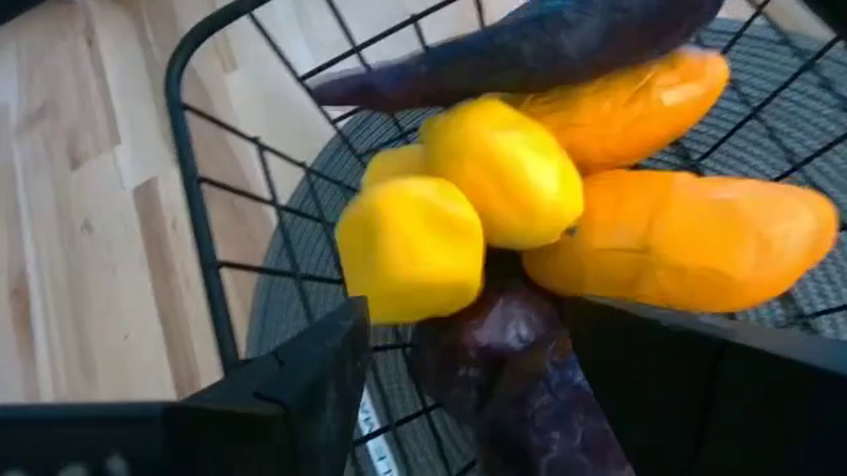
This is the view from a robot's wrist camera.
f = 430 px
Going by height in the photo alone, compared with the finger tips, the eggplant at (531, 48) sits higher.
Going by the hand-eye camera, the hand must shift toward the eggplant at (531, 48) up.
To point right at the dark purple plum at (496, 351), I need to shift 1.3 cm right and 3.8 cm down.
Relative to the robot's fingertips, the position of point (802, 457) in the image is lower.
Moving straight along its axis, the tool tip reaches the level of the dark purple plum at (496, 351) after 3.7 cm.
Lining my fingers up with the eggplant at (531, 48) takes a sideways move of 2.5 cm right.
